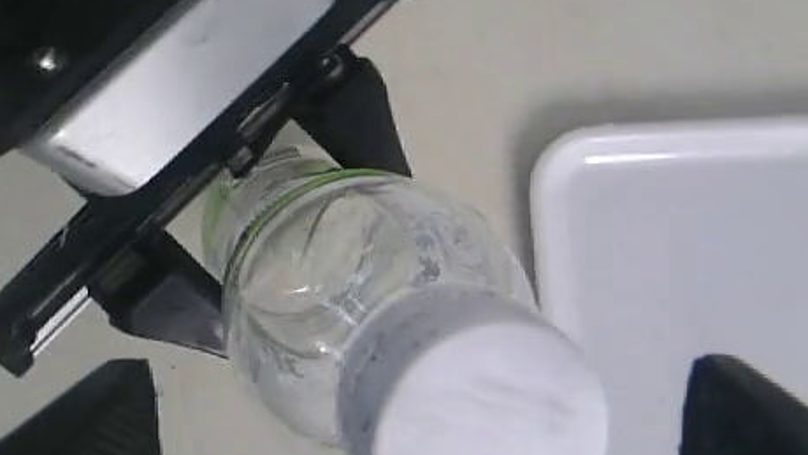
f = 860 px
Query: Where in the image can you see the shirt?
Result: Can't see any shirt.
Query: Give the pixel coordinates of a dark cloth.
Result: Can't see any dark cloth.
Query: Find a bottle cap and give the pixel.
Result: <469, 431>
